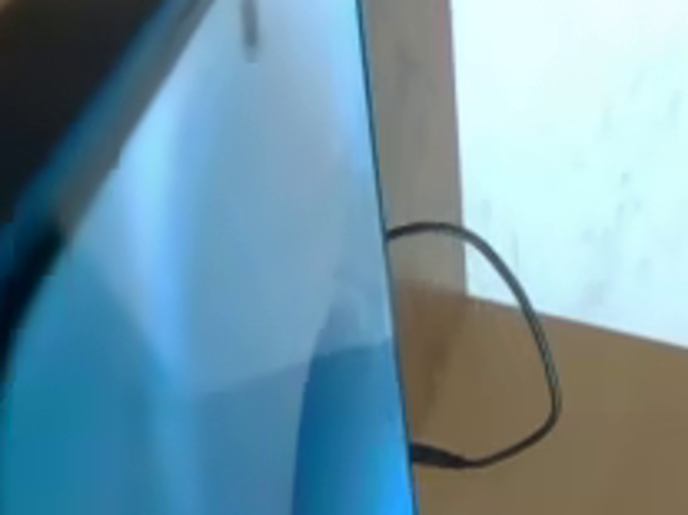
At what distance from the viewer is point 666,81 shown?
27.03 inches

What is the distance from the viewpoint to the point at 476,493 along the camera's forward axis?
3.165 ft

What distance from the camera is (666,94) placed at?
2.285 ft

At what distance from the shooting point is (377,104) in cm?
60.1

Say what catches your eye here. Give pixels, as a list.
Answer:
- phone (214, 410)

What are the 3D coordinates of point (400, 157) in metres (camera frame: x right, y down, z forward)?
(0.037, -0.061, 0.679)

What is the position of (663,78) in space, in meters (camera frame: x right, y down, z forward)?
(0.206, -0.117, 0.685)

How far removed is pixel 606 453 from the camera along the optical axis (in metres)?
0.96

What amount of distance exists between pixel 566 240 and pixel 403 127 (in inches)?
11.44

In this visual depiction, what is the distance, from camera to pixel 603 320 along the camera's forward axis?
3.338ft

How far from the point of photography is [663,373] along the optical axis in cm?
99.0

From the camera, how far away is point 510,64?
73.1 centimetres
